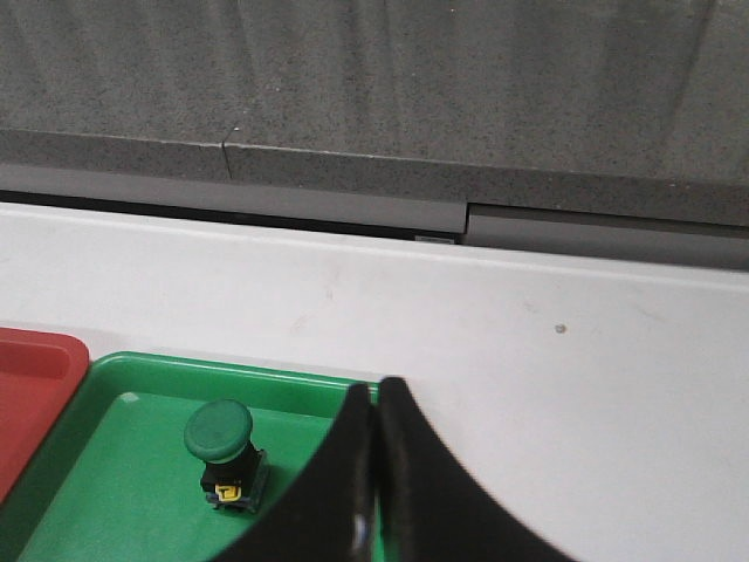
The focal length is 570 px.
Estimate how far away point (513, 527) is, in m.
0.066
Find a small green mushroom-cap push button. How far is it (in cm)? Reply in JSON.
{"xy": [217, 432], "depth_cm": 33.1}
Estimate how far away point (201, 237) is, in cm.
58.1
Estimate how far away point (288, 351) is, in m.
0.467
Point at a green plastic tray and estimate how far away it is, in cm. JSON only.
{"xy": [110, 491], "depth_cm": 38.6}
